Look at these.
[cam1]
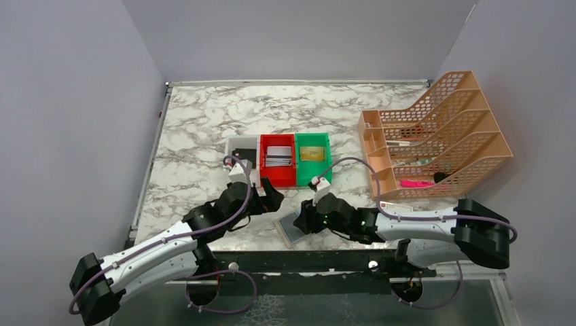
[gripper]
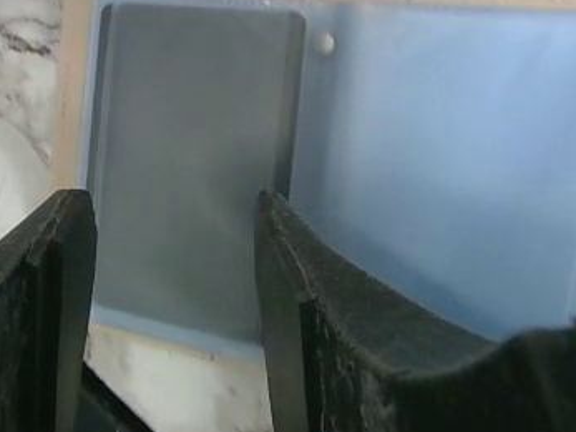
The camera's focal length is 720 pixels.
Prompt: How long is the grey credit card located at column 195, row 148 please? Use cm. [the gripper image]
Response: 9.1 cm

